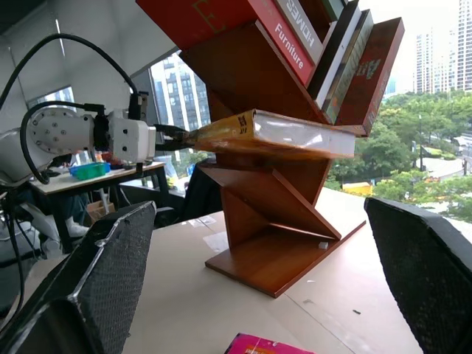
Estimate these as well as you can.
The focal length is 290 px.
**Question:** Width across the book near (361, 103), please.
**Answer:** Around 4.6cm across.

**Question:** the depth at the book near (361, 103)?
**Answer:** Depth: 39.1cm.

